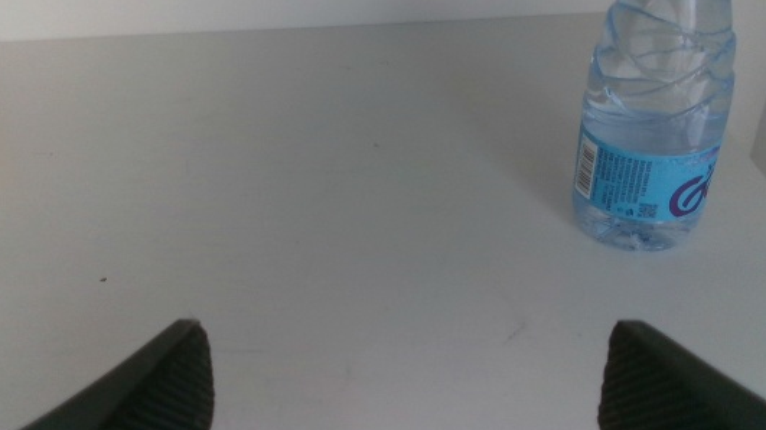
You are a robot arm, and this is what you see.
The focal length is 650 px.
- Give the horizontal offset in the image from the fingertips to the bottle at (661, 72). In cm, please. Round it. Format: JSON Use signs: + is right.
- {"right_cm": 12}
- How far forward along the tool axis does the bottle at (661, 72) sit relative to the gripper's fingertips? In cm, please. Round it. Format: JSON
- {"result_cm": 18}
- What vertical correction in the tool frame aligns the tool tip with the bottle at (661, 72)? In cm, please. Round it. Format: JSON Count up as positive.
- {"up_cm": 2}
